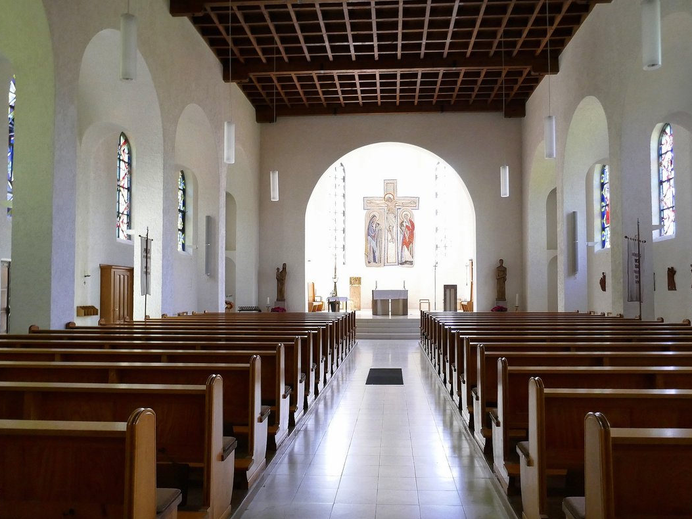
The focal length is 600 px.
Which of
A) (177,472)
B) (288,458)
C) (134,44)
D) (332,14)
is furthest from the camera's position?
(332,14)

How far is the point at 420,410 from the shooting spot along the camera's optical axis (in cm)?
549

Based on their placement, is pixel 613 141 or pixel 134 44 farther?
pixel 613 141

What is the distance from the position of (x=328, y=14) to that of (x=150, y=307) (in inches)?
222

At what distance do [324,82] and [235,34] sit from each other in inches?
112

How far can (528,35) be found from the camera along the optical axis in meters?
11.1

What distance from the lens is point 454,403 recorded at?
576 cm

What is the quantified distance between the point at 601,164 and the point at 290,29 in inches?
284

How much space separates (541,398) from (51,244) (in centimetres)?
528

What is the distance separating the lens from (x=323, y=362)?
687 centimetres

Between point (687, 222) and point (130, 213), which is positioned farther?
point (130, 213)

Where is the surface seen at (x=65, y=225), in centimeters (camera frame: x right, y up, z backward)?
(-292, 36, -630)

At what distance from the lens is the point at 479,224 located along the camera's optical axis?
15.2 m

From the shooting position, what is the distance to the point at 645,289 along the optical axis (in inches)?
327

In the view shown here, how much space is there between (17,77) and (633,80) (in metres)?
7.57

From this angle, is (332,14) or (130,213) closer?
(332,14)

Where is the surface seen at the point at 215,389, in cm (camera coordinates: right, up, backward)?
(-53, -53, -243)

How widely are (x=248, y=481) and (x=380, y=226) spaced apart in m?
19.4

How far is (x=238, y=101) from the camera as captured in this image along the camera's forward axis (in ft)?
44.2

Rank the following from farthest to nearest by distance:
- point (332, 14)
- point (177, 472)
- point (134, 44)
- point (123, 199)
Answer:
point (123, 199) → point (332, 14) → point (134, 44) → point (177, 472)

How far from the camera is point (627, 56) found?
820 centimetres

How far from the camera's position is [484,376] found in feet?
12.6

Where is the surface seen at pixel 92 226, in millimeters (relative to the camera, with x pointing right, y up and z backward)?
(-4450, 582, -10617)
